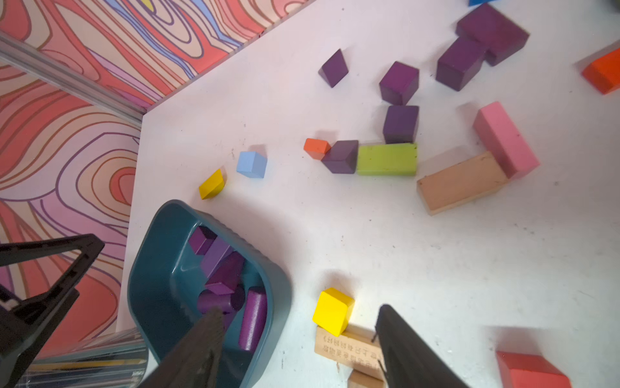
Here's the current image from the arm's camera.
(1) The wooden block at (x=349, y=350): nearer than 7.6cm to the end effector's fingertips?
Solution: no
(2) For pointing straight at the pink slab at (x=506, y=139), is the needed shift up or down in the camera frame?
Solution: up
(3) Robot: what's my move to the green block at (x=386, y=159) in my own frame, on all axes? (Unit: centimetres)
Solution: 9.5cm right, 1.2cm up and 16.9cm forward
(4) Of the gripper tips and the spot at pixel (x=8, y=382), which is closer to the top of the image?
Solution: the gripper tips
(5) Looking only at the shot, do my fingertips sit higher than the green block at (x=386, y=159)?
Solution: no
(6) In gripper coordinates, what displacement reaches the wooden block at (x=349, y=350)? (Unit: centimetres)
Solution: 4.9cm right, 14.0cm down and 6.7cm forward
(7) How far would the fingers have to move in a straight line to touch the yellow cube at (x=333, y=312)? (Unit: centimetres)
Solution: 14.1cm
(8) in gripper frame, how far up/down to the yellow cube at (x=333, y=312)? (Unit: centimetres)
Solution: 10.9cm down
